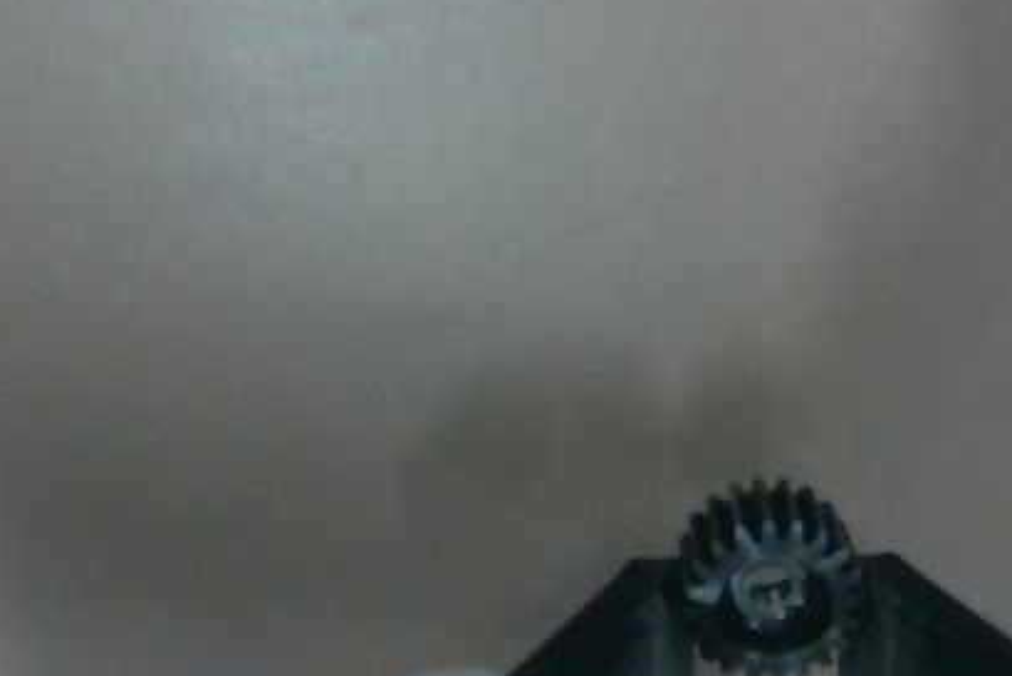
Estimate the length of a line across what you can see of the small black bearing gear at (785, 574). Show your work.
True span: about 2.1 cm
Edge pixels: (685, 613), (851, 549)
Span in the image = sqrt((851 - 685)^2 + (613 - 549)^2) = 178 px
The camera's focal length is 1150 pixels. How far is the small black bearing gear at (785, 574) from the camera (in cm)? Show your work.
Depth = focal length * true span / span in the image = 1150 * 2.1 / 178 = 13.6 cm
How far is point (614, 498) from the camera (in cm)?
15.5
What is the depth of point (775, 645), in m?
0.128
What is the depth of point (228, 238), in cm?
14.6
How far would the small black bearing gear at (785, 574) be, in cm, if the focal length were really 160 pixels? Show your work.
Depth = focal length * true span / span in the image = 160 * 2.1 / 178 = 1.9 cm
